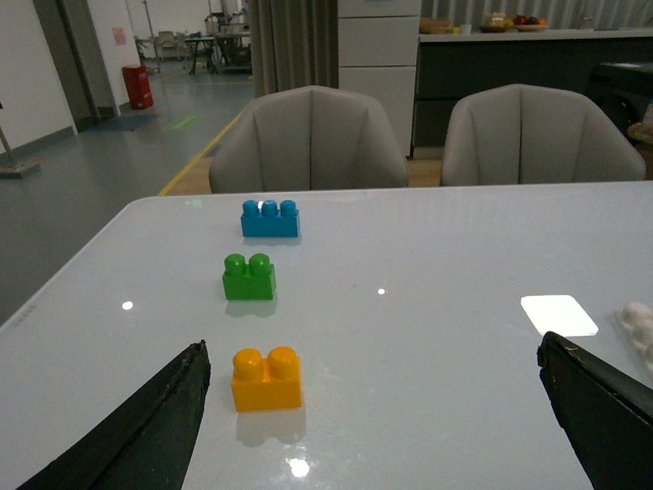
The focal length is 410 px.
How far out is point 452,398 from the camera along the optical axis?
1.311 feet

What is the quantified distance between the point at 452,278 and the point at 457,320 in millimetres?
96

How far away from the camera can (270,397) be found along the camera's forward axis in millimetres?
382

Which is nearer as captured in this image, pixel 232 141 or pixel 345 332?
pixel 345 332

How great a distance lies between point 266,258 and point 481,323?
0.920 ft

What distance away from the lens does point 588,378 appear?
0.265 ft

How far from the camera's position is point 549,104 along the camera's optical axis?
1.020 metres

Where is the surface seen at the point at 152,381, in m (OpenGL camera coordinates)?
(-0.036, -0.027, -0.084)

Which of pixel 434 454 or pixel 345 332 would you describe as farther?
pixel 345 332

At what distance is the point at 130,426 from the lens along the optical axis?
0.071 metres

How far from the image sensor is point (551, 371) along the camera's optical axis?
9.6 centimetres

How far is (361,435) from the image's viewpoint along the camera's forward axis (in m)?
0.366

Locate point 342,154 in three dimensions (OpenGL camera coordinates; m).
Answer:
(0.041, 0.244, -1.033)

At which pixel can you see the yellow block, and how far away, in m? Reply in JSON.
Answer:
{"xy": [267, 377], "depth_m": 0.375}

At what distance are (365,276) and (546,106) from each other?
0.768m

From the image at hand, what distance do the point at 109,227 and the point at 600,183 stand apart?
1.039 metres

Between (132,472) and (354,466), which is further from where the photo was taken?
(354,466)

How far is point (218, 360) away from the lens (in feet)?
1.484
